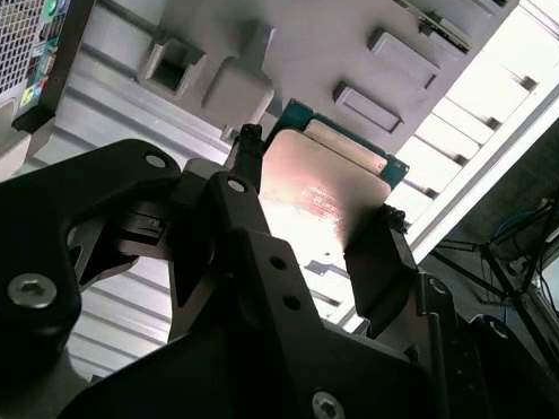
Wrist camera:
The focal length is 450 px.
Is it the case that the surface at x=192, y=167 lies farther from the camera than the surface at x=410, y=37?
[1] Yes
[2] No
2
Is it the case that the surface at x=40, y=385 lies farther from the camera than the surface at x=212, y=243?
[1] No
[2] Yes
1
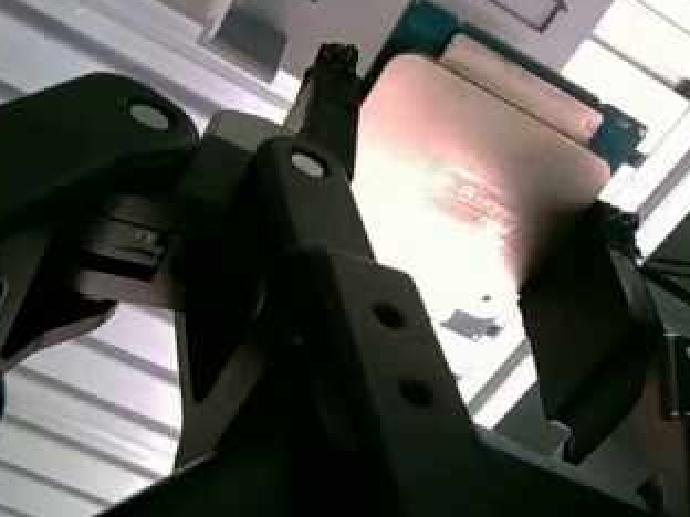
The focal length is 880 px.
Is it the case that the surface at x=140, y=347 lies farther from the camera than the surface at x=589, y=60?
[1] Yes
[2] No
1
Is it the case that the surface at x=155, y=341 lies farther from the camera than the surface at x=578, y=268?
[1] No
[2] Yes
2
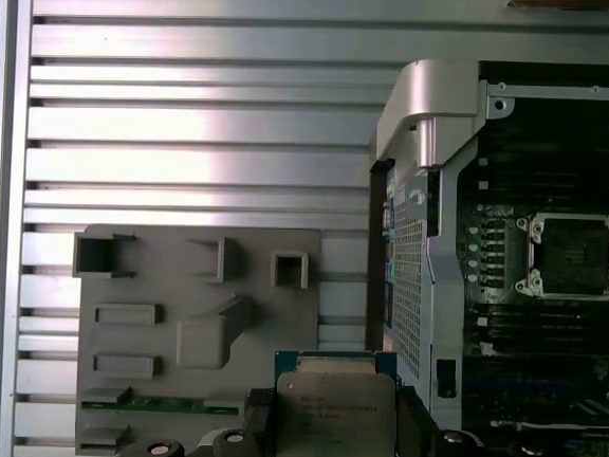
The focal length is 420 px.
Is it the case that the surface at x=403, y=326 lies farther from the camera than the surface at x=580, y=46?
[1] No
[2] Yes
1
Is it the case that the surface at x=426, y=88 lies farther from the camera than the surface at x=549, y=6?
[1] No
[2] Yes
1
